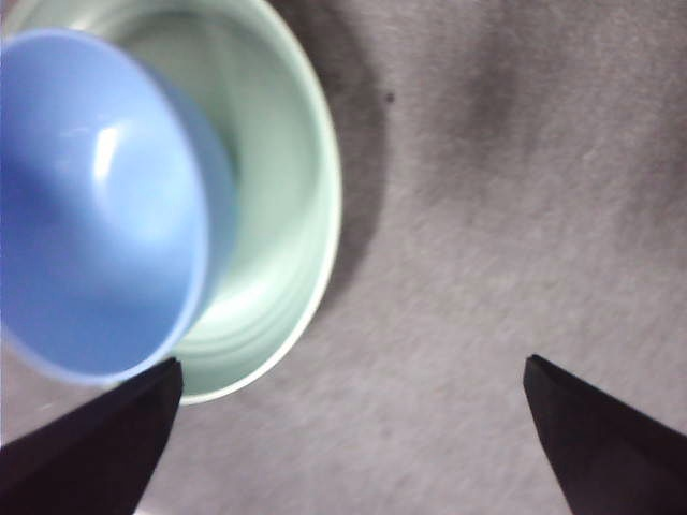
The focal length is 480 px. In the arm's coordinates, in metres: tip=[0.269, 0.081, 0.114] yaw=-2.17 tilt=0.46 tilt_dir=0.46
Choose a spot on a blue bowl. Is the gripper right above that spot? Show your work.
Blue bowl: at (92, 205)
Going straight down, the gripper lands at: (438, 297)
Error right in the picture ≈ -0.168 m
Error up in the picture ≈ 0.033 m
Picture right, in the arm's axes = (cos(yaw), sin(yaw)) = (cos(-2.17), sin(-2.17)) = (-0.564, -0.826)
Picture up, in the arm's axes = (-sin(yaw), cos(yaw)) = (0.826, -0.564)
Move = error right × picture right + error up × picture up = -0.168 × (-0.564, -0.826) + 0.033 × (0.826, -0.564) = (0.122, 0.120) m
Goal = tip + move = (0.269, 0.081) + (0.122, 0.120) = (0.391, 0.201) m
Distance to move = √(0.122² + 0.120²) = 0.171 m
Lined up (within 0.02 m)? 0.171 ≥ 0.02, so no
